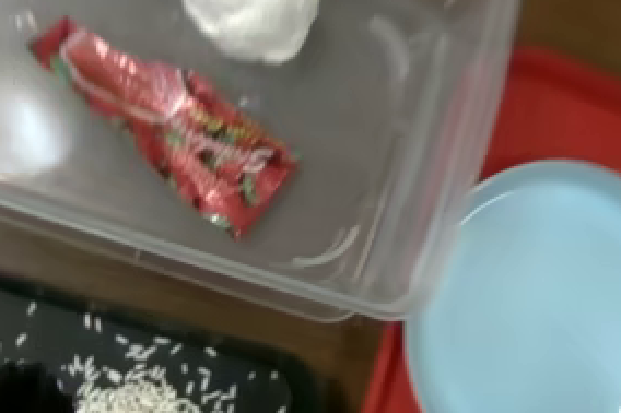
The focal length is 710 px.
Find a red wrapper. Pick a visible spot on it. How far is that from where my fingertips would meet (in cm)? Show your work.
Where the fingertips would meet: pixel (404, 399), depth ≈ 9.5 cm
Red wrapper: pixel (206, 147), depth ≈ 35.5 cm
Ahead = object depth - fingertip depth = 35.5 - 9.5 = 26.0 cm
Right of the fingertips ≈ -10.2 cm
Down from the fingertips ≈ -3.4 cm
Distance = √(ahead² + right² + down²) = √(26.0² + (-10.2)² + (-3.4)²) = 28.1 cm
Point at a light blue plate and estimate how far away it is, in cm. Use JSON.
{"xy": [563, 333], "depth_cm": 39.7}
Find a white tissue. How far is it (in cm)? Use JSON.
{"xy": [250, 7], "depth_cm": 34.5}
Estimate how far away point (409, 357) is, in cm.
35.3
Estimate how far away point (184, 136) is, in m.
0.352
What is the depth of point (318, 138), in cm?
38.2
